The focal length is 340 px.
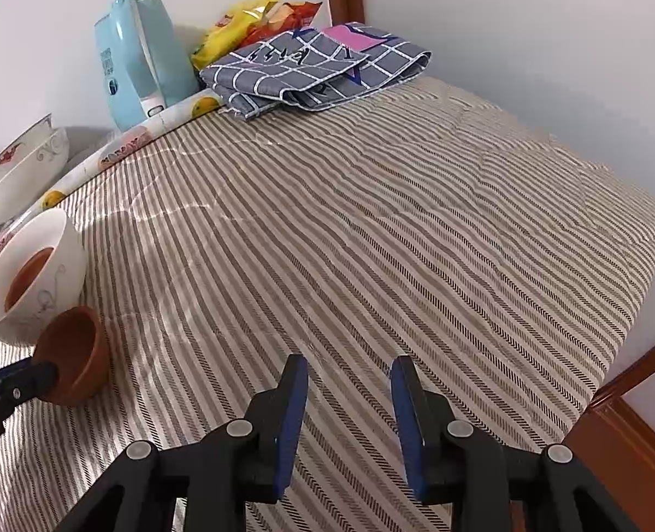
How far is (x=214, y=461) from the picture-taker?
0.204 feet

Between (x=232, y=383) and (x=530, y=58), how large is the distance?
530 mm

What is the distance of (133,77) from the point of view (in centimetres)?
32.3

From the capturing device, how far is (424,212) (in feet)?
0.76

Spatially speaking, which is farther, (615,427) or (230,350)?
(615,427)

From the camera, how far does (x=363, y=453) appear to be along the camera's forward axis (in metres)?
0.14

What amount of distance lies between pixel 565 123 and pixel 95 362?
1.899ft

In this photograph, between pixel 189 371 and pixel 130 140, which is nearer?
pixel 189 371

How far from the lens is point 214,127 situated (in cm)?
37.6

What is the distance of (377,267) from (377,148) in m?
0.14

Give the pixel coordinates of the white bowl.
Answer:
[53,262]

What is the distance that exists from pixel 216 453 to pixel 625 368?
77.8 centimetres

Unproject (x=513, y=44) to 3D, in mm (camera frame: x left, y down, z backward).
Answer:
(-265, -332, -358)

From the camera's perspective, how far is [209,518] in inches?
1.83

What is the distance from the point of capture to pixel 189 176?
307 mm

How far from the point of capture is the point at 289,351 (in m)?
0.18

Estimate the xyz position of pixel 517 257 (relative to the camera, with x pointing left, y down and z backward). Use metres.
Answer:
(-0.125, -0.007, -0.196)

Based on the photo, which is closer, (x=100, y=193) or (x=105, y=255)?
(x=105, y=255)
